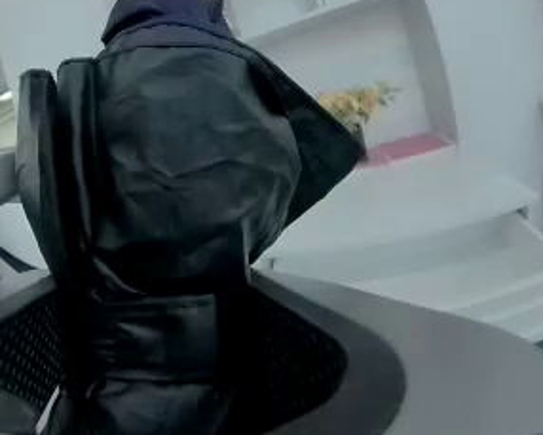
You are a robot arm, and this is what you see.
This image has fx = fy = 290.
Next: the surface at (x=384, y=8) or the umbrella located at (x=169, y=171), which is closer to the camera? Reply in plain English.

Between the umbrella located at (x=169, y=171) and the surface at (x=384, y=8), the nearer to the camera turns out to be the umbrella located at (x=169, y=171).

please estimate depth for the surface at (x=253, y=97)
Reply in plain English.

Along the camera's viewing axis, the surface at (x=253, y=97) is 9.4 centimeters out.

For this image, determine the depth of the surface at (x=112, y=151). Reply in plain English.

The range from the camera to the surface at (x=112, y=151) is 8.0 centimeters.

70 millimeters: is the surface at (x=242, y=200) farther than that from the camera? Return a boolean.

True

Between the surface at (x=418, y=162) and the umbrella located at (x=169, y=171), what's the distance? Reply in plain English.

A straight line from the surface at (x=418, y=162) to the umbrella located at (x=169, y=171) would be 97.7 centimeters long.

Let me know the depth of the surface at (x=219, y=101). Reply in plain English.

Measured from the camera, the surface at (x=219, y=101) is 8.7 centimeters away.

